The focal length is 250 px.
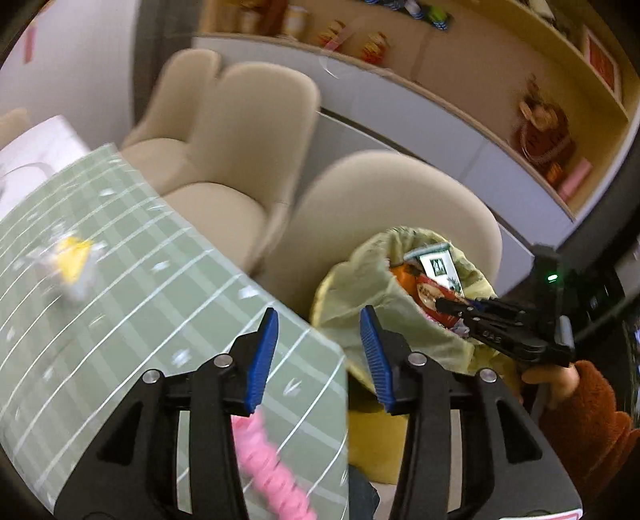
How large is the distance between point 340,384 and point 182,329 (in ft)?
0.533

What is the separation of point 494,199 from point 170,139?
4.389 ft

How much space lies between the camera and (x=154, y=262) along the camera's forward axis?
0.235 metres

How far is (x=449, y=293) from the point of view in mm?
272

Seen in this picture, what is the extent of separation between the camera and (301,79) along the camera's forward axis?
1.861 feet

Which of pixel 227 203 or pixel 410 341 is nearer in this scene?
pixel 410 341

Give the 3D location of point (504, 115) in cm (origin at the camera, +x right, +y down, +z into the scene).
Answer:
(70.7, -52.9, 61.4)

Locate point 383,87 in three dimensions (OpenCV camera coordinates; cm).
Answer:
(19.2, -48.7, 57.7)

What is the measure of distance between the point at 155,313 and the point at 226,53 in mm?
1026

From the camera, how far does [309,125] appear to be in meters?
0.604

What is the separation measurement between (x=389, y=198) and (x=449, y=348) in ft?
0.710

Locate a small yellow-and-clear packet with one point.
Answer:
(70,264)

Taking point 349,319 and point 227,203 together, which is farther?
point 227,203

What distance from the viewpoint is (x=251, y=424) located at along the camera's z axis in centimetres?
14.8

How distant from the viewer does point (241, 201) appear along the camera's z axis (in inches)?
32.44

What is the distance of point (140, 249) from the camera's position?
23.8 centimetres

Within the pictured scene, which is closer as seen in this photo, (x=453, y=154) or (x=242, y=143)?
(x=453, y=154)

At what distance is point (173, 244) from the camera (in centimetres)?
25.6
